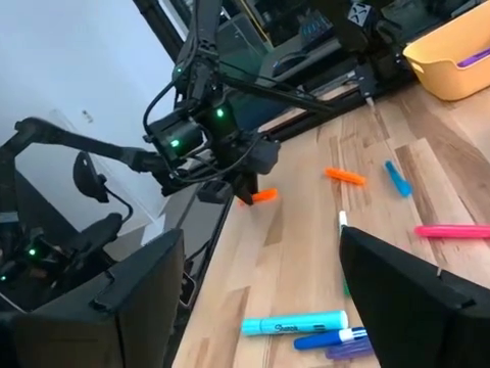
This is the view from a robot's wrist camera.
If the gripper traveled in a straight line from the camera to each object, which trip would be shorter, the orange marker seen at (338,174) or the blue marker seen at (325,321)? -> the blue marker
To look directly at the orange marker seen at (338,174), should a person sharing the camera's viewpoint turn right or left? -> right
Under the rule 'ignore the orange marker seen at (338,174) unless it is the nearer of it and the blue marker seen at (325,321) to the lens', is the orange marker seen at (338,174) ignored? -> yes
